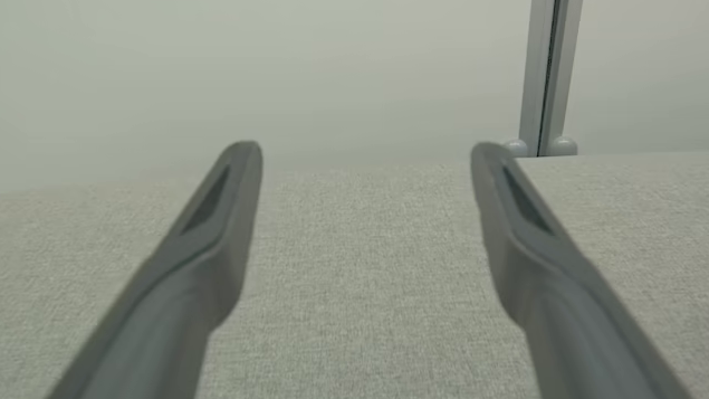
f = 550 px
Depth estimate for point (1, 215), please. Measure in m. around 0.454 metres
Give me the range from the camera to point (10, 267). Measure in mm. around 376 millimetres
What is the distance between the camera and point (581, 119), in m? around 0.755 metres
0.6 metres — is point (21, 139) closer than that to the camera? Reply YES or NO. NO
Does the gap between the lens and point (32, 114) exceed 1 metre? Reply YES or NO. NO
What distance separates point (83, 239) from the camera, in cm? around 39.7 centimetres
